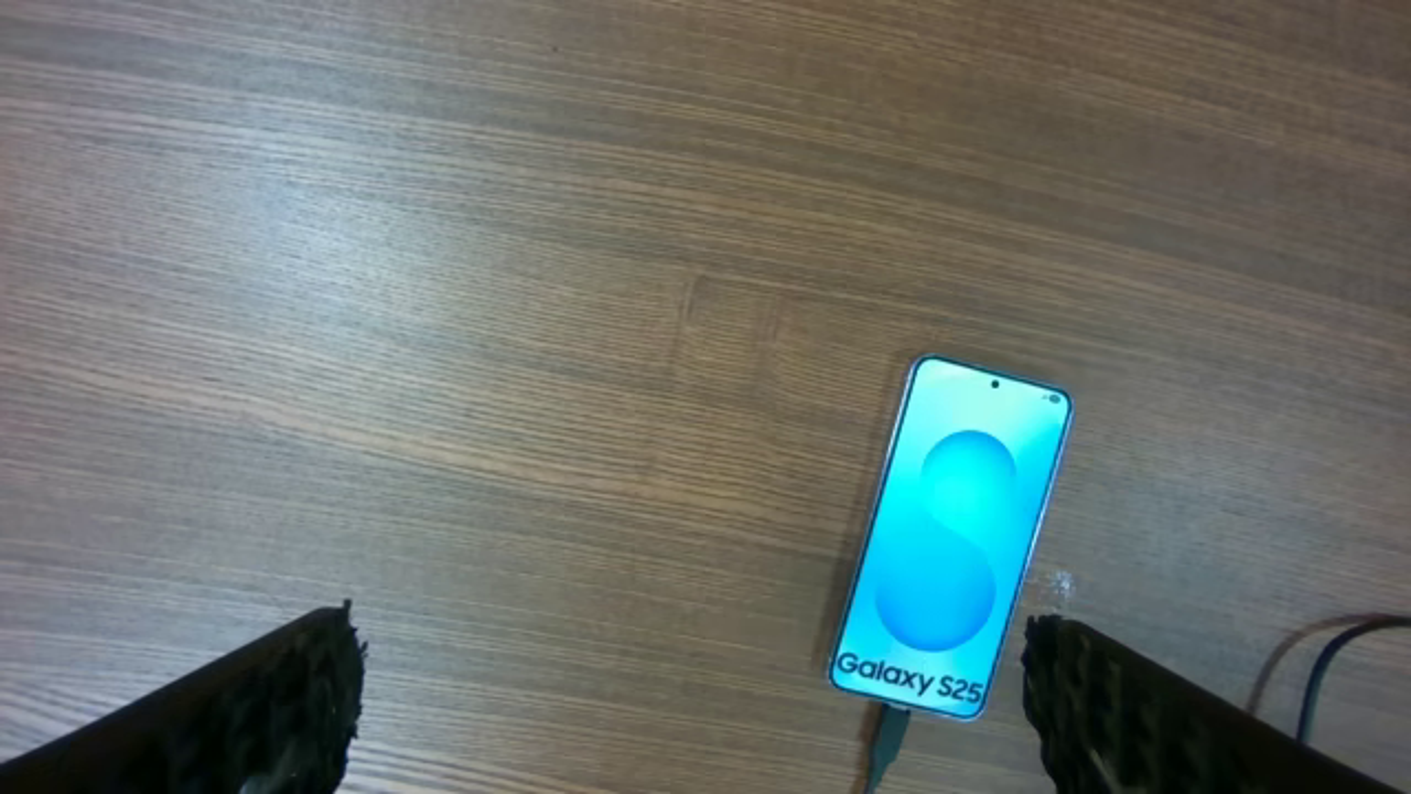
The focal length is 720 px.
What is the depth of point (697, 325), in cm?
29.7
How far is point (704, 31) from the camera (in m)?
0.29
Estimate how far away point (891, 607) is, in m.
0.30
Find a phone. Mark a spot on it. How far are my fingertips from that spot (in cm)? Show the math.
Where the fingertips would meet: pixel (699, 652), depth ≈ 9.5 cm
Phone: pixel (982, 420), depth ≈ 29.6 cm
Ahead = object depth - fingertip depth = 29.6 - 9.5 = 20.1 cm
Right of the fingertips ≈ 11.5 cm
Down from the fingertips ≈ -2.5 cm
Straight-line distance = √(ahead² + right² + down²) = √(20.1² + 11.5² + (-2.5)²) = 23.3 cm
